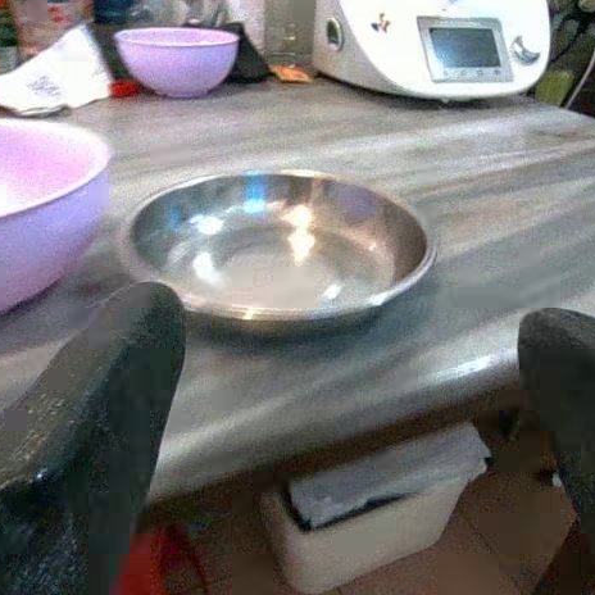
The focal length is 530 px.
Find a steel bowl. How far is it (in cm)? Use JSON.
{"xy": [264, 251], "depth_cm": 30.2}
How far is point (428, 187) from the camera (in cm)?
41.4
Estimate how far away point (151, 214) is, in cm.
28.1
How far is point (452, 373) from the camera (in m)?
0.238
